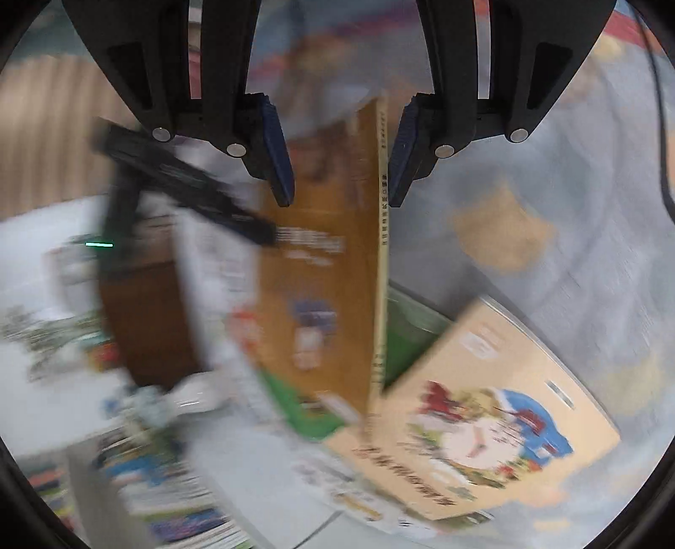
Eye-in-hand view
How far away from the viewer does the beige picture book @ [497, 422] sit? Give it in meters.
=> roughly 0.140 meters
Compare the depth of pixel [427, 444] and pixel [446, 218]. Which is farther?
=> pixel [427, 444]
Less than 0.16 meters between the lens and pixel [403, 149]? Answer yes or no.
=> yes
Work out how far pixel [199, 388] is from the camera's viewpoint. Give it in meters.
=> roughly 0.473 meters
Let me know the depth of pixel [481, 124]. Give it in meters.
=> roughly 0.065 meters
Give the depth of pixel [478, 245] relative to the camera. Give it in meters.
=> roughly 0.135 meters
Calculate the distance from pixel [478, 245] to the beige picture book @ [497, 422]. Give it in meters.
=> roughly 0.131 meters
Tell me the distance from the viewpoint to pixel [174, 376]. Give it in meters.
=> roughly 0.526 meters
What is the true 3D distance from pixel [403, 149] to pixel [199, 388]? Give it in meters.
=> roughly 0.601 meters
